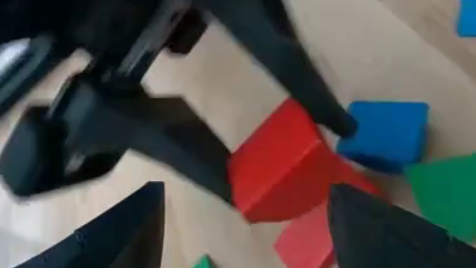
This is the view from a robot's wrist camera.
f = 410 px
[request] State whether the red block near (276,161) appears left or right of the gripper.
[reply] Right
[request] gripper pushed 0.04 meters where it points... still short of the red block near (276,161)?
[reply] No
